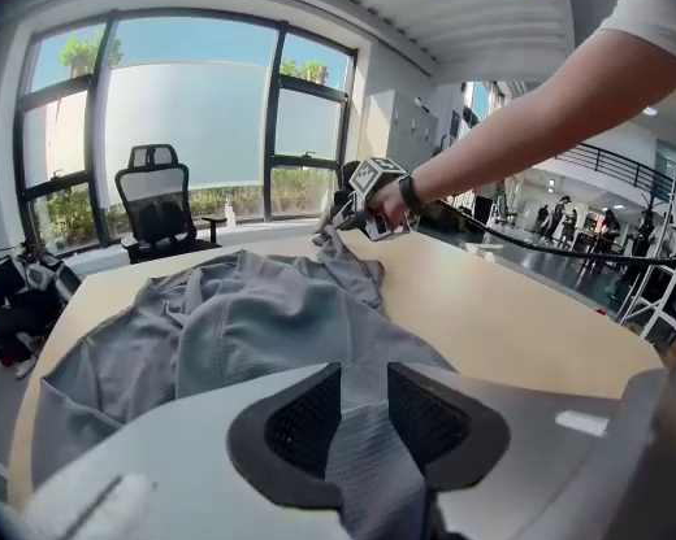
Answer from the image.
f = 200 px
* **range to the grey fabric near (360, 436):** 11.4 cm
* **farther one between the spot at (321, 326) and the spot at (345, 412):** the spot at (321, 326)
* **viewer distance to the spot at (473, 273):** 43.4 cm
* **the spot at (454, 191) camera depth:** 25.6 cm
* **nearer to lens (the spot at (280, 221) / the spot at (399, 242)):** the spot at (399, 242)
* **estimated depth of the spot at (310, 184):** 221.2 cm
